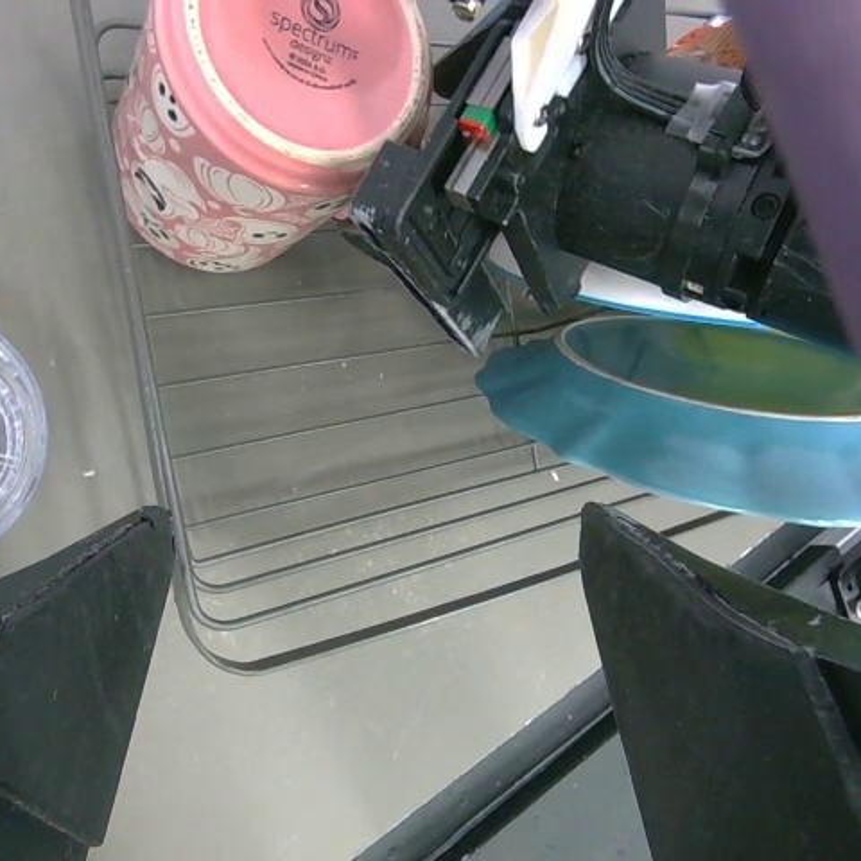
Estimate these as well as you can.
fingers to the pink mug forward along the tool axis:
11 cm
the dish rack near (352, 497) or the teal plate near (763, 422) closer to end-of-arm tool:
the teal plate
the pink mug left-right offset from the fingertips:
3 cm left
